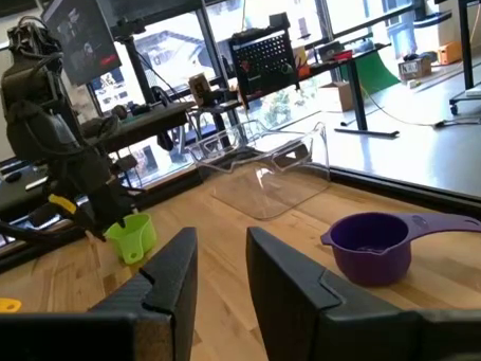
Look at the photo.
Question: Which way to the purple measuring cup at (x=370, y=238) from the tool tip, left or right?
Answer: right

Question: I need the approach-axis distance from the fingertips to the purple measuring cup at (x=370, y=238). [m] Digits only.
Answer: 0.225

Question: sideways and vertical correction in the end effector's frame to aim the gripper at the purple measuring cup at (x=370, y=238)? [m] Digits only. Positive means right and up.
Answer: (0.179, -0.130)

